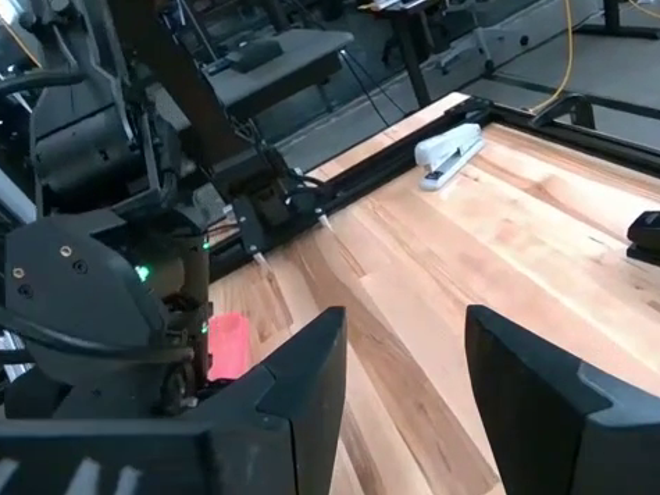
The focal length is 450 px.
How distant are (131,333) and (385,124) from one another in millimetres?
3194

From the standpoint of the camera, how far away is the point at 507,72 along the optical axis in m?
3.137

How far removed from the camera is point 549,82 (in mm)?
2729

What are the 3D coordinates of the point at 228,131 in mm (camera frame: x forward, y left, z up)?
(567, 123, 143)

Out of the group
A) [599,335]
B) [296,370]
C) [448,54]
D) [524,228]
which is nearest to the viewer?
[296,370]

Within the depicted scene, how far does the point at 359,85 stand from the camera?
360.6cm

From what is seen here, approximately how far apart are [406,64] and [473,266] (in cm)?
261.0

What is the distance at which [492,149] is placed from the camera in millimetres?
630

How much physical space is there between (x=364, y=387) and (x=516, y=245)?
216 mm

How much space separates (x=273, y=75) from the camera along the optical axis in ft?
3.255

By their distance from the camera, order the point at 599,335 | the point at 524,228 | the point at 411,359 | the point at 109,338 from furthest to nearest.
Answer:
the point at 524,228
the point at 411,359
the point at 599,335
the point at 109,338

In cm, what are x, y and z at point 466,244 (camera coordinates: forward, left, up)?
(49.7, -15.4, 0.4)

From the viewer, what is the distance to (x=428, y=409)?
1.178 ft

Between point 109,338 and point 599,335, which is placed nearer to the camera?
point 109,338

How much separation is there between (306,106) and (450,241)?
3228mm

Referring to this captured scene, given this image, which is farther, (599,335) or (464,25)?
(464,25)

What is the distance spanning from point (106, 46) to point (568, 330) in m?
0.394

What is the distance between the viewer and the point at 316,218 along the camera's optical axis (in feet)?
2.172

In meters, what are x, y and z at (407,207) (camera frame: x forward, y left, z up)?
(0.604, -0.107, 0.054)

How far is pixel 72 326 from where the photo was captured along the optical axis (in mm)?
208

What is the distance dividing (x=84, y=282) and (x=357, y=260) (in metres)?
0.384

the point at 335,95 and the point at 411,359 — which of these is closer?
the point at 411,359

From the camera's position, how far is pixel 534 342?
0.081 m
